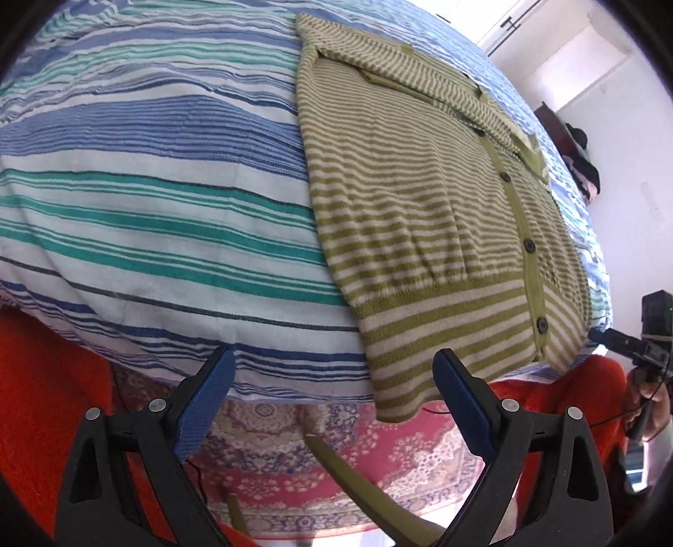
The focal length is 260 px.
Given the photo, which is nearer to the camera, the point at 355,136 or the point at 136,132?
the point at 136,132

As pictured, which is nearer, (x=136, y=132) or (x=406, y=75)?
(x=136, y=132)

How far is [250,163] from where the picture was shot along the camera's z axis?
4.91 inches

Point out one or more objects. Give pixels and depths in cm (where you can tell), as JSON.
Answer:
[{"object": "red patterned rug", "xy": [367, 450], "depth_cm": 55.3}, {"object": "striped bedspread", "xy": [147, 202], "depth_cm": 9.9}, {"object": "white wall", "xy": [623, 139]}, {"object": "green-and-cream striped cardigan", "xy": [421, 202], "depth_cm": 15.9}, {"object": "red fuzzy garment", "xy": [38, 400]}]

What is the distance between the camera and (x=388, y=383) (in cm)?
13.6

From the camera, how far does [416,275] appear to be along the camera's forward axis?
14.5 centimetres

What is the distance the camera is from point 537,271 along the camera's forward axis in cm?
19.0

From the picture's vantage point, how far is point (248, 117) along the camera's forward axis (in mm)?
133

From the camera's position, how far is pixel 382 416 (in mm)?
142

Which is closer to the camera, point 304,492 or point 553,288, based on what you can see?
point 553,288

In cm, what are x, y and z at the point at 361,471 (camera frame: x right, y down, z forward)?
(7.3, 49.7, 52.9)

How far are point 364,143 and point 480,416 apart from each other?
16.7 cm

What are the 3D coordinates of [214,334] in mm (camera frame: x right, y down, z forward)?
(-55, 26, 109)

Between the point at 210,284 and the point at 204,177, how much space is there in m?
0.06

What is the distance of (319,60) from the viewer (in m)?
0.19

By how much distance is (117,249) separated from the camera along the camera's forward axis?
0.09 meters

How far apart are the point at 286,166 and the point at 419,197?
8.8cm
